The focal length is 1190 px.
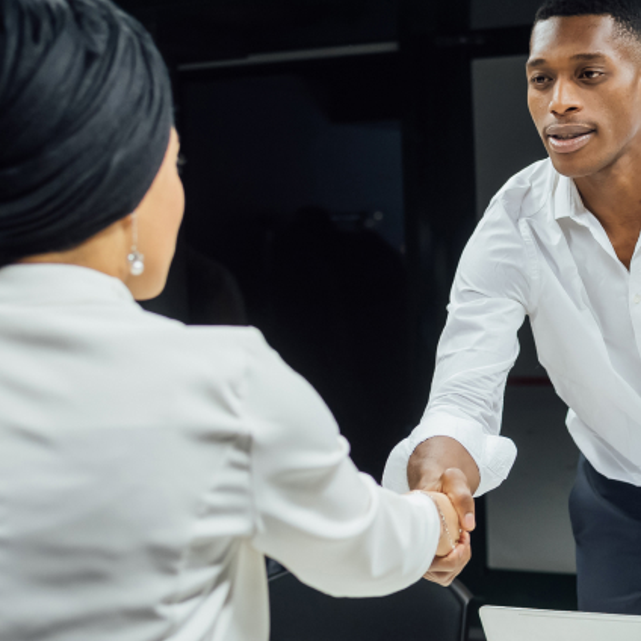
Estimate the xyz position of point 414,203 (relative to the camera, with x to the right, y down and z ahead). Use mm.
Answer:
(355, -441, 4470)

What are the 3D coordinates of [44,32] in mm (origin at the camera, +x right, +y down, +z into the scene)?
(-213, -223, 935)

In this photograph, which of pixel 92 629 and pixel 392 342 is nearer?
pixel 92 629

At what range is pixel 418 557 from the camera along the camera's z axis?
1132 millimetres

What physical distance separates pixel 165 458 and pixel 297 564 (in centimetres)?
18

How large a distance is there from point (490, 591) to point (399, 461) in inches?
94.1

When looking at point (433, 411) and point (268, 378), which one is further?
point (433, 411)

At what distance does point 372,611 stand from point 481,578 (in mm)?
1978

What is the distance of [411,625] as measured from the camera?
259 cm

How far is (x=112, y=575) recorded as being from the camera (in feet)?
3.07

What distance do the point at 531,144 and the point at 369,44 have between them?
0.73 metres

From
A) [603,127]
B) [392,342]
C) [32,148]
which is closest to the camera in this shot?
[32,148]

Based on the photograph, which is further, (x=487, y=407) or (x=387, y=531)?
(x=487, y=407)

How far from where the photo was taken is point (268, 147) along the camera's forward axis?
4.76 m

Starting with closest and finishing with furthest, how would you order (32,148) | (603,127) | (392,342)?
(32,148) → (603,127) → (392,342)

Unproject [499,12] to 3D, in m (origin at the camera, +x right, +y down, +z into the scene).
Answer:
(0.64, -1.10, 4.22)

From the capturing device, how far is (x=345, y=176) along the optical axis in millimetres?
4620

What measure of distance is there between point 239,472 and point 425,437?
134 centimetres

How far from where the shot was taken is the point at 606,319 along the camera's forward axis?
245 centimetres

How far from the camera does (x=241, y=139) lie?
15.8 feet

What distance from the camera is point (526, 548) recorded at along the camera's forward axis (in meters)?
4.57

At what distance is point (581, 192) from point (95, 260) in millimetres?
1642

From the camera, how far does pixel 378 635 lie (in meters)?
2.64
